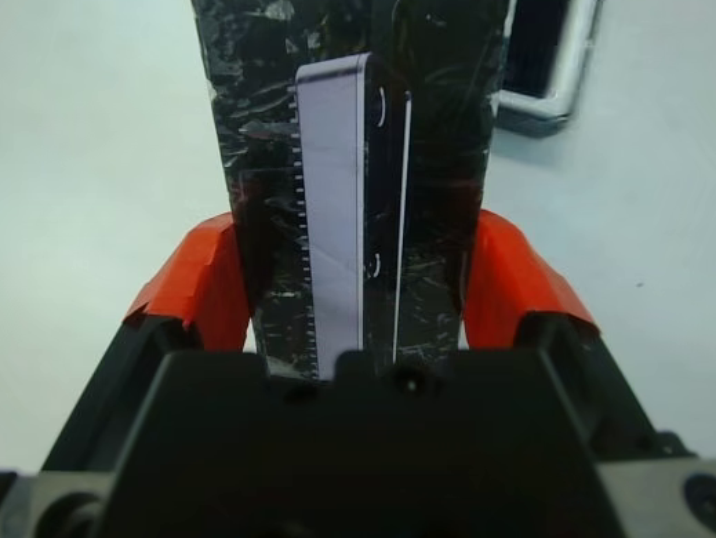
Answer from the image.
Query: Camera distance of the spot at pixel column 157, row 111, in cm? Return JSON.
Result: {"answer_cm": 18.1}
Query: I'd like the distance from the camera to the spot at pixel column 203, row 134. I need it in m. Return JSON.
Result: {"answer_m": 0.183}
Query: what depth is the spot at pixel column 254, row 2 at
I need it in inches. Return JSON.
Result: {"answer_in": 3.0}
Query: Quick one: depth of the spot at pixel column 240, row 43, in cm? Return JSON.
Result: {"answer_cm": 8.1}
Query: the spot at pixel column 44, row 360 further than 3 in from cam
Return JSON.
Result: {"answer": true}
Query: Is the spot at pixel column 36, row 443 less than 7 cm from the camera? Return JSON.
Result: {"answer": false}
